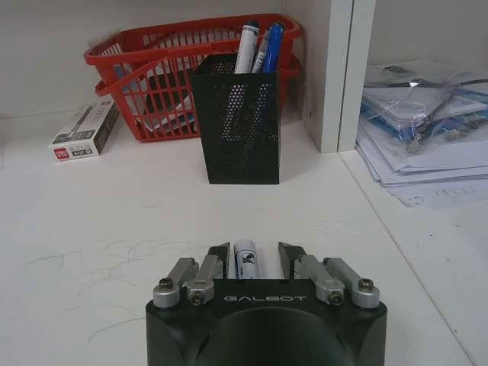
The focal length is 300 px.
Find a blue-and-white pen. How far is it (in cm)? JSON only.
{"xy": [245, 257], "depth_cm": 20.9}
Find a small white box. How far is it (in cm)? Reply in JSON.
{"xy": [86, 130], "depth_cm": 39.1}
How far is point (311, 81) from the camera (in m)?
0.336
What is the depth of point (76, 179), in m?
0.340
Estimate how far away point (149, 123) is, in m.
0.373
